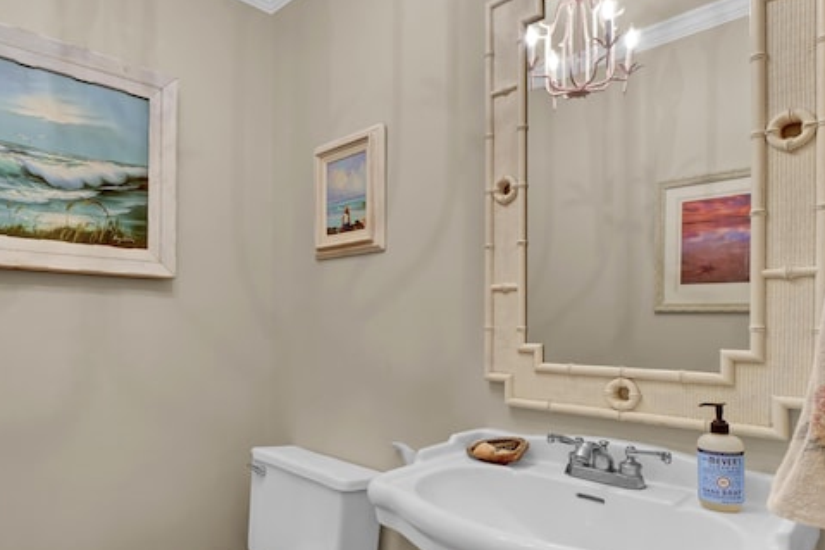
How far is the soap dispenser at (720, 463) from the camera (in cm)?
95.9
